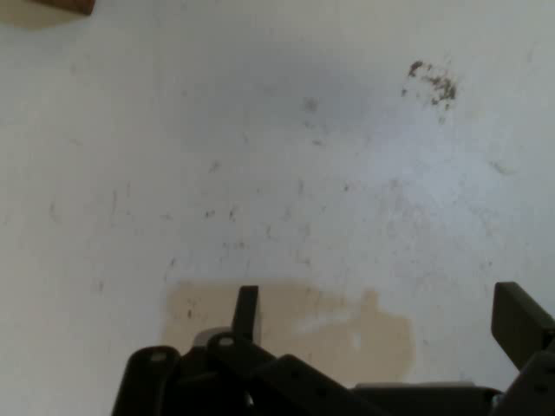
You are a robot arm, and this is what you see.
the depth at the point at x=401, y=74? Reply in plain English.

Along the camera's viewing axis, the point at x=401, y=74 is 32 cm out.

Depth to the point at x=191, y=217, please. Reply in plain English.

From the lens, the point at x=191, y=217 is about 33 cm away.

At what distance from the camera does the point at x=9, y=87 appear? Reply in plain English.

The depth of the point at x=9, y=87 is 34 cm.

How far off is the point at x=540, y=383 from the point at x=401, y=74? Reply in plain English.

A straight line from the point at x=401, y=74 to the point at x=540, y=383 would be 25 cm long.

